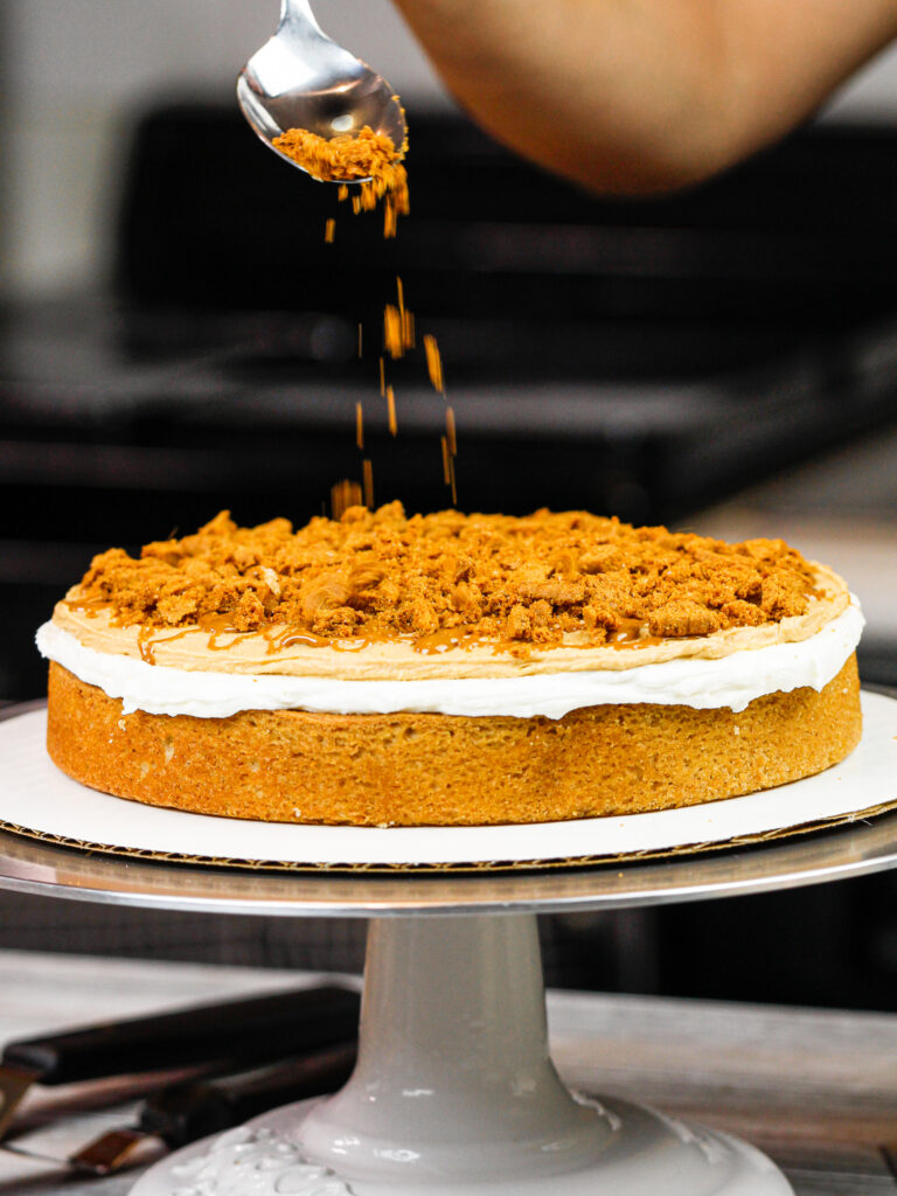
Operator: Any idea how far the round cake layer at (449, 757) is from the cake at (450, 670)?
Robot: I get 2.1 centimeters.
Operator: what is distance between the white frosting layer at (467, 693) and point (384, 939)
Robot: Best guess: 11.1 centimeters.
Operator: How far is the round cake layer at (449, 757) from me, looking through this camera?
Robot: Maybe 57.6 centimeters.
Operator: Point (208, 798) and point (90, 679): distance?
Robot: ~5.0 centimeters
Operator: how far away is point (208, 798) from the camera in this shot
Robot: Approximately 58.8 centimeters.
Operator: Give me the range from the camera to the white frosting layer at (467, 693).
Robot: Its depth is about 57.2 centimeters.
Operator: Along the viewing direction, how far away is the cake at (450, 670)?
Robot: The camera is 57.5 centimeters from the cake at (450, 670).
